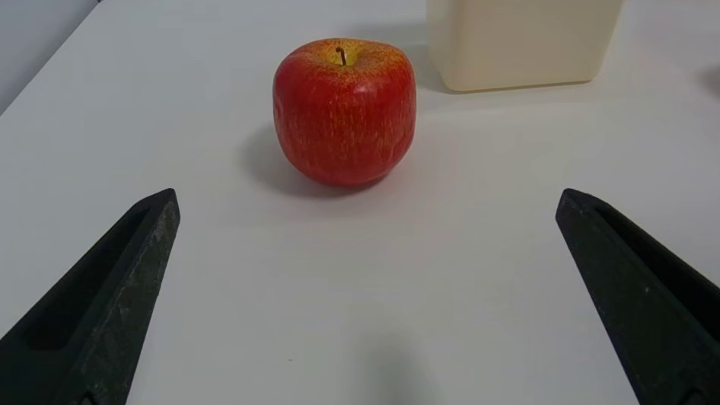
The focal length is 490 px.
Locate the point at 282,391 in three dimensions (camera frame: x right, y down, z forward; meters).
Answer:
(-0.029, 0.071, 0.182)

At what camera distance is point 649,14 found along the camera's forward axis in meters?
0.443

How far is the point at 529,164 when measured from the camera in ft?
0.937

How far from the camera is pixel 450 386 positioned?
0.183 meters

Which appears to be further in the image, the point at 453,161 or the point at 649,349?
the point at 453,161

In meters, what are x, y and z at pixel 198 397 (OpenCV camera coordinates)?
(-0.062, 0.074, 0.180)

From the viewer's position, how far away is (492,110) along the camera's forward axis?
0.330m

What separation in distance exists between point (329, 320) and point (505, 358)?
0.072 meters

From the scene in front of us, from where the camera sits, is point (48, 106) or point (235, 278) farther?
point (48, 106)

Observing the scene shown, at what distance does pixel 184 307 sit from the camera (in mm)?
214

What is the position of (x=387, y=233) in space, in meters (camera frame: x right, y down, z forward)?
(0.013, 0.015, 0.246)

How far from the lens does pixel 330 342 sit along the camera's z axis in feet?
0.649

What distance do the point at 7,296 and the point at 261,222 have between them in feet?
0.414

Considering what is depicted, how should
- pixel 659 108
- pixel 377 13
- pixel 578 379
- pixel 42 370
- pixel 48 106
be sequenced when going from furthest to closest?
pixel 377 13
pixel 48 106
pixel 659 108
pixel 578 379
pixel 42 370

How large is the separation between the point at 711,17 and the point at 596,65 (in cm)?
17.1

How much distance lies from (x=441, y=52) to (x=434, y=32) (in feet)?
0.091

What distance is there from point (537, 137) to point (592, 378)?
16.1 cm

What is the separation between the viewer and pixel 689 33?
40.9 cm

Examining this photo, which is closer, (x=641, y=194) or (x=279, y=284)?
(x=279, y=284)

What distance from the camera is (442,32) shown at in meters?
0.338

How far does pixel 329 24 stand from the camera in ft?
1.508

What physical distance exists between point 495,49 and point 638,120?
0.323ft

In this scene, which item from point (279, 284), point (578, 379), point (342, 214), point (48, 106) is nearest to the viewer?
point (578, 379)
